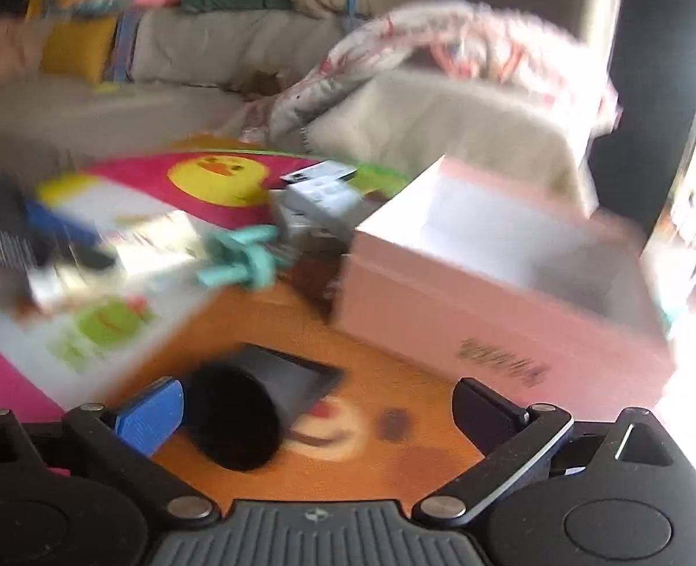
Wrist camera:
between the spot at (511, 207) and the pink-sided box at (501, 294) which is further from camera
Tell me briefly. Answer: The spot at (511, 207) is deeper.
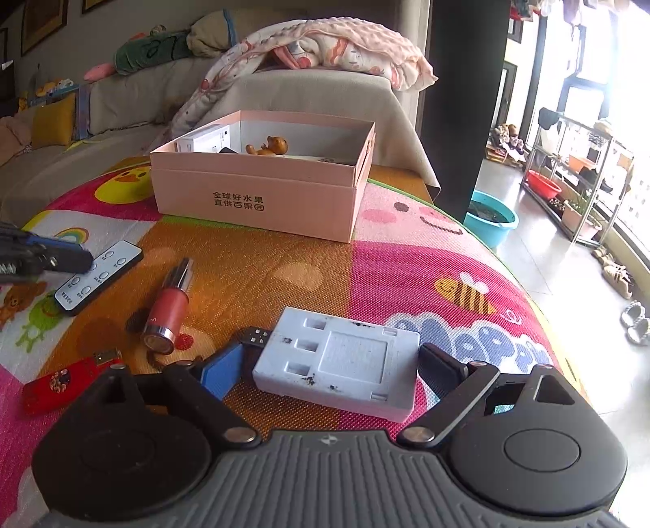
between the spot at (173, 312) and the spot at (497, 251) which is further from camera
Tell me briefly. Answer: The spot at (497, 251) is deeper.
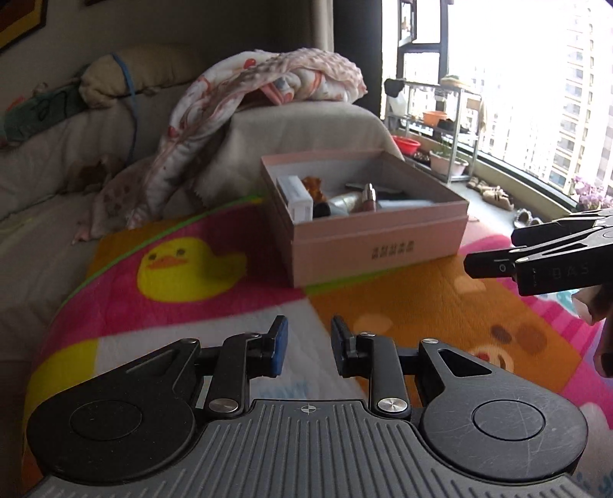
between the yellow duck at (188, 270) and the spot at (181, 171) which is further from camera
Tell me briefly. Answer: The spot at (181, 171) is deeper.
